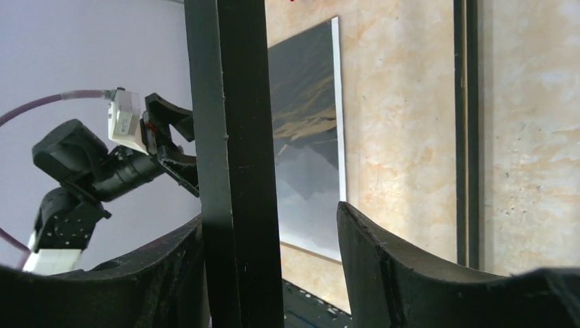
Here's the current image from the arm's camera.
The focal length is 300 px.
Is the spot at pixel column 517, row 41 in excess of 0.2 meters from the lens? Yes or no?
yes
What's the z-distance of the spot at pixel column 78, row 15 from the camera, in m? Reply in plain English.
I'd say 0.719 meters.
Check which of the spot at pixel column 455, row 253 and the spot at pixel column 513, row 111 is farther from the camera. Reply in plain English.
That would be the spot at pixel column 455, row 253.
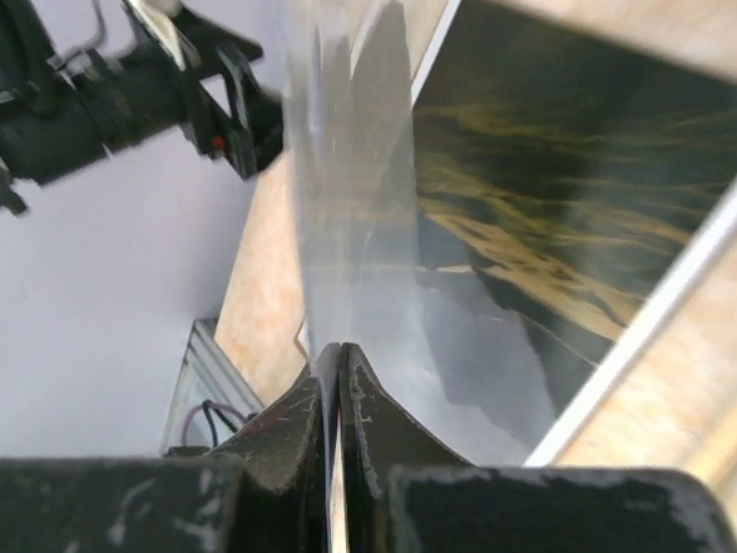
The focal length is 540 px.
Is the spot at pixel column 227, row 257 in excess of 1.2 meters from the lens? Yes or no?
no
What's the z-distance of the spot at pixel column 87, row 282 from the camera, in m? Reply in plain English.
I'd say 0.705 meters.
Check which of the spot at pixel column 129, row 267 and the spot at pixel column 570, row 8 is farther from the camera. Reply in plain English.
That would be the spot at pixel column 129, row 267.
